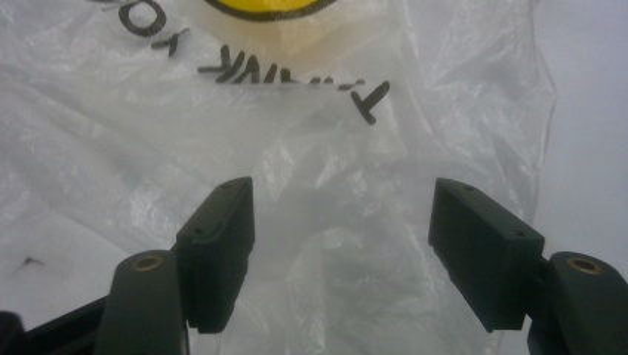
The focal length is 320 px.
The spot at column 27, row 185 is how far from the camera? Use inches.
6.5
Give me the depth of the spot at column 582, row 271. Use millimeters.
62
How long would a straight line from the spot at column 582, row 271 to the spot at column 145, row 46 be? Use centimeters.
24.2
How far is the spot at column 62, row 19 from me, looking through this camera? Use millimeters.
222
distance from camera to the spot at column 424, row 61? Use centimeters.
20.3
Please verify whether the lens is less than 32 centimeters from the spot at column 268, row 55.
Yep
